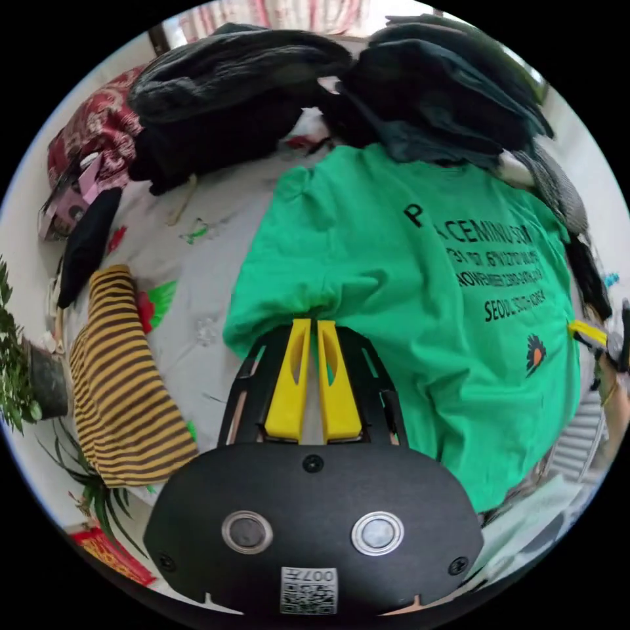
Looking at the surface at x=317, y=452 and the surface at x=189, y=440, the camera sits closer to the surface at x=317, y=452.
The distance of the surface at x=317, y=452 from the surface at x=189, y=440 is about twenty-six centimetres.
